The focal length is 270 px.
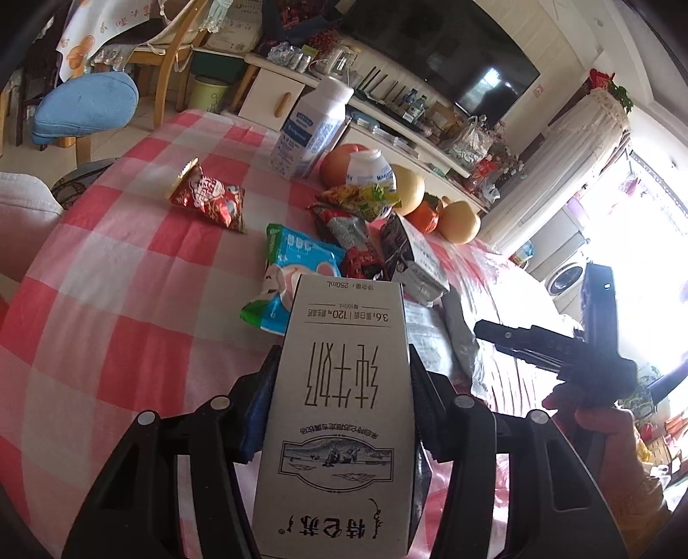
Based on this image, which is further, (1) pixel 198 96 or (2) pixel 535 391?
(1) pixel 198 96

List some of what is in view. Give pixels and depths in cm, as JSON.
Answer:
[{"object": "desk", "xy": [129, 275], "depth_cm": 13.7}, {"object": "white milk carton", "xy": [339, 412], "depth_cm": 8.6}]

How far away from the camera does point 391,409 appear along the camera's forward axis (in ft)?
0.288

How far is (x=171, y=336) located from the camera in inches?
5.31

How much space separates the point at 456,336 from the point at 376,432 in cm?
20.4

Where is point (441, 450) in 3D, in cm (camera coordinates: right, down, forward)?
(2.9, 4.9, 6.4)

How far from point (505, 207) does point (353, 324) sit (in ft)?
6.451

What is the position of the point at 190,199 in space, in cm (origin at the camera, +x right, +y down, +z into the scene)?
(-12.4, -6.8, 17.8)

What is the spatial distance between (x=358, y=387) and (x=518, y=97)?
6.883ft

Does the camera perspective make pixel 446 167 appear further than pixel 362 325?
Yes

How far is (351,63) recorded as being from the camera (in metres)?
1.092

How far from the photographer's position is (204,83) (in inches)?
35.49

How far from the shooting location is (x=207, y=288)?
6.62 inches

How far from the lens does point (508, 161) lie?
1.483 m

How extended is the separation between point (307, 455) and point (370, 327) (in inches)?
2.29

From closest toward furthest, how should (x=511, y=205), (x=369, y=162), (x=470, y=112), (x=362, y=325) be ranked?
(x=362, y=325) → (x=369, y=162) → (x=470, y=112) → (x=511, y=205)

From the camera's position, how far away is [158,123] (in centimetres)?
83.3

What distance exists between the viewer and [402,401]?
9.0cm
